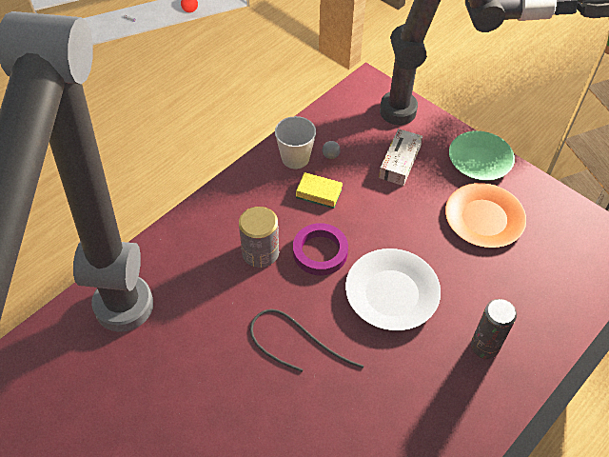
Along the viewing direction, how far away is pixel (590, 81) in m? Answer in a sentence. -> The estimated depth of pixel (590, 81) from the camera is 2.09 meters.
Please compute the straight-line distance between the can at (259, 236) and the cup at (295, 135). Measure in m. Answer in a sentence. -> Going straight from the can at (259, 236) to the cup at (295, 135) covers 0.33 meters.
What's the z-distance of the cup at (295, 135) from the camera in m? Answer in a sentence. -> The cup at (295, 135) appears at a camera distance of 1.57 meters.
